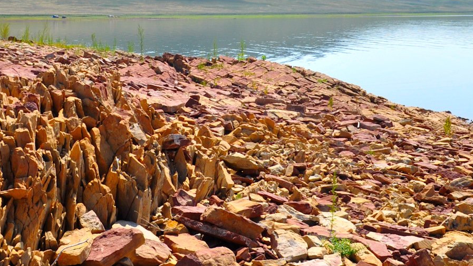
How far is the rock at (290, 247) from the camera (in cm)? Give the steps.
Edges: (273, 243), (307, 243)
True size ≈ 23.7 cm
Size in the image = 307 - 273 = 34 px
Focal length ≈ 650 px
Depth = focal length · true size / size in the image = 650 · 23.7 / 34 = 453.1 cm
